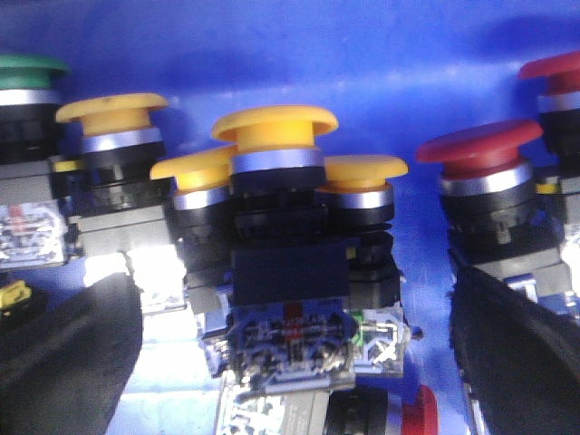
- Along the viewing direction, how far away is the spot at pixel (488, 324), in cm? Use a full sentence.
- The camera is separated from the spot at pixel (488, 324) by 8.5 cm.
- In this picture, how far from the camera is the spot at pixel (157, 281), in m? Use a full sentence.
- The spot at pixel (157, 281) sits 0.159 m from the camera.
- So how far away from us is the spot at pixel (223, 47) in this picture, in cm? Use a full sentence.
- The z-distance from the camera to the spot at pixel (223, 47) is 17.5 cm.
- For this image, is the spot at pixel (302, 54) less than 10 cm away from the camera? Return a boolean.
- False
